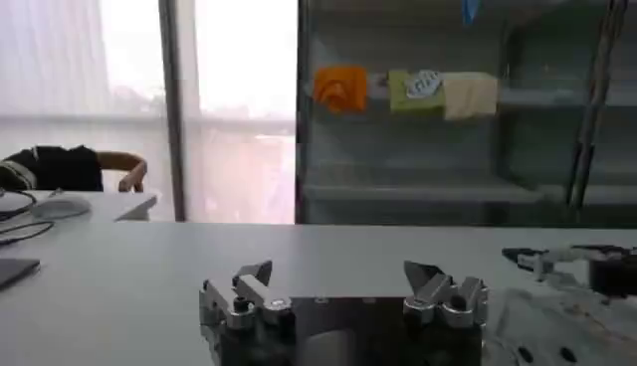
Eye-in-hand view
Q1. 0.4 m wide hole, the cloth located at <472, 88> pass or not
A1. Yes.

Q2. distance camera the cloth located at <472, 88>
Use meters.
A2. Approx. 1.142 m.

